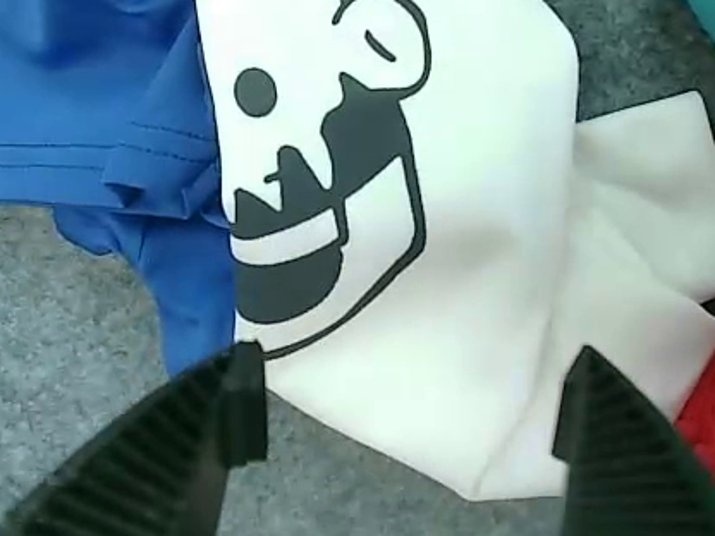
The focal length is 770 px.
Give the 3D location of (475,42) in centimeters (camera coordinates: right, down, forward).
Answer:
(2.9, -5.6, 19.3)

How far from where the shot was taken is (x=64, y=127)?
0.750 feet

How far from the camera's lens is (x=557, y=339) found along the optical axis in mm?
230

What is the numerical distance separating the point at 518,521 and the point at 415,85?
6.31 inches

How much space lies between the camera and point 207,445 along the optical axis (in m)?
0.107

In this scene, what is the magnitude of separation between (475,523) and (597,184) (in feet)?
0.395

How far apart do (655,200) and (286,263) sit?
12.7 cm

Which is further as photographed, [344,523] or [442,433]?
[344,523]

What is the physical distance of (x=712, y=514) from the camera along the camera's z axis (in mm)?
92

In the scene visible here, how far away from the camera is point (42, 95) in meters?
0.232

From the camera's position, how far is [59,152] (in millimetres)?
227

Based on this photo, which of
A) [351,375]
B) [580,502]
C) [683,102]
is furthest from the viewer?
[683,102]

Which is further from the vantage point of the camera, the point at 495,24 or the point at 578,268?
the point at 578,268

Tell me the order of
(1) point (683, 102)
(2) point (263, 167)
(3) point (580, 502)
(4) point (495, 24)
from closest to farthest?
1. (3) point (580, 502)
2. (2) point (263, 167)
3. (4) point (495, 24)
4. (1) point (683, 102)

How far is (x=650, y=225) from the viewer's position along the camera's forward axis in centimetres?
24.6

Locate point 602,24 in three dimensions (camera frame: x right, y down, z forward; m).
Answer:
(0.079, -0.078, 0.252)

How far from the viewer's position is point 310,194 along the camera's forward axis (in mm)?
181

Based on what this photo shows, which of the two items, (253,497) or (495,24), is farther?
(253,497)

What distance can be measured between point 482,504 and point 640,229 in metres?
0.105

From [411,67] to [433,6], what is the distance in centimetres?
1.8

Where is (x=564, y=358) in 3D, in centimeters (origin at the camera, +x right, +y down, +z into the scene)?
(6.1, 2.6, 23.3)

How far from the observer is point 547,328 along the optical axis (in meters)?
0.226

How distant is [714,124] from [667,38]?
32 millimetres
